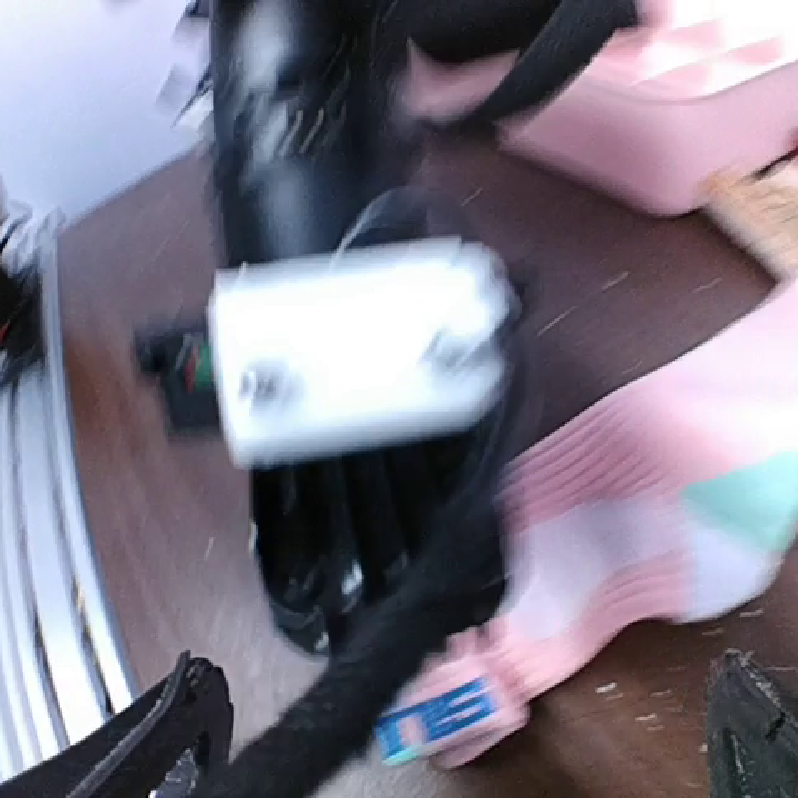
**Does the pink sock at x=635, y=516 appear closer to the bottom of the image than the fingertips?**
no

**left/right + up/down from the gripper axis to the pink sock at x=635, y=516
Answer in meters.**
0.059 to the right / 0.024 down

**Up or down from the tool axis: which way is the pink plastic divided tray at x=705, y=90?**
up

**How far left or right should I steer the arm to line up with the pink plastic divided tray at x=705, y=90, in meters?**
0.126 to the right

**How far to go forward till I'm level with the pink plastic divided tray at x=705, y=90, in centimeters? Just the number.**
22.5

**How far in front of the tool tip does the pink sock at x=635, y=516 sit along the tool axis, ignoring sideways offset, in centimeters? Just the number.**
8.9

